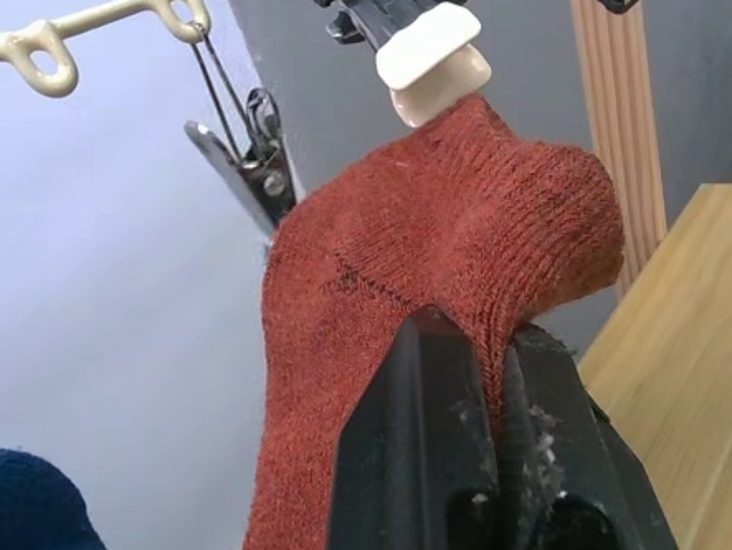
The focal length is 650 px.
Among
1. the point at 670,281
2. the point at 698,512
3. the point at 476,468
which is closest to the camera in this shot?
the point at 476,468

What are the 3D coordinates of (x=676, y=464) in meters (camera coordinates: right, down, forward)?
(0.160, 0.098, 0.323)

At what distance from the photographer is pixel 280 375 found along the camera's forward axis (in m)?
0.12

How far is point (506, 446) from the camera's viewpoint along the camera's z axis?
0.07 metres

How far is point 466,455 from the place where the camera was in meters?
0.07

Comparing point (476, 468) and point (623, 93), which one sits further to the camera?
point (623, 93)

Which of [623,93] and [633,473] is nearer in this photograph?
[633,473]

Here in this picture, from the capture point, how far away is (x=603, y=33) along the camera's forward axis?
0.43 metres

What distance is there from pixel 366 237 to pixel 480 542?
6.5cm

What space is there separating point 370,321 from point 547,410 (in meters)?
0.05

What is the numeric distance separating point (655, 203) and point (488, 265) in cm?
46.6

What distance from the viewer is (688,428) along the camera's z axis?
33.8cm

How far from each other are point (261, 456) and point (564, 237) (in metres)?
0.07

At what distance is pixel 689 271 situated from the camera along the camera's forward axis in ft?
1.46

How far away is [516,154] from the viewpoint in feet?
0.35

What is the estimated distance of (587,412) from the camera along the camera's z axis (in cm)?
7.0

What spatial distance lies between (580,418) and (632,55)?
42.6 centimetres

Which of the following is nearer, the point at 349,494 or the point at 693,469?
the point at 349,494

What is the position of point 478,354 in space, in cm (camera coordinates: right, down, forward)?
(1.4, 1.0, 8.3)

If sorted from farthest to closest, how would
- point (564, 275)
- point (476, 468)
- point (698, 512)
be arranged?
point (698, 512) → point (564, 275) → point (476, 468)

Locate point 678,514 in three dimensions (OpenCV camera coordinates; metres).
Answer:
(0.149, 0.115, 0.298)

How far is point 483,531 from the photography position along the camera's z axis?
0.206 feet
